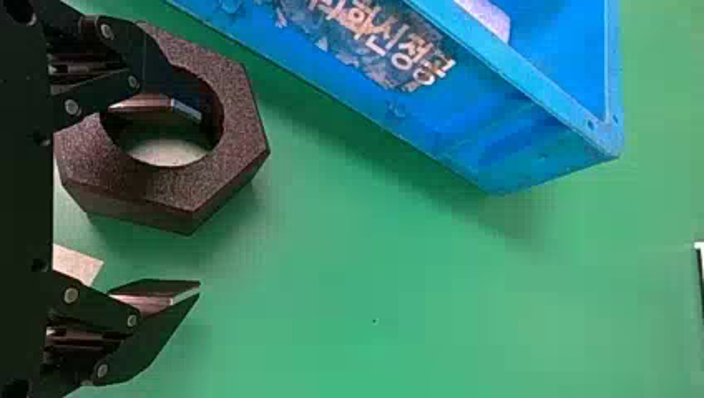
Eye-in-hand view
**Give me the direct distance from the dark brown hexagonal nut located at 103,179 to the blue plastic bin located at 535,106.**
Roughly 22.9 cm.

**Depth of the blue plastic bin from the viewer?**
Roughly 21.8 cm.

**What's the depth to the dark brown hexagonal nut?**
Roughly 14.2 cm.

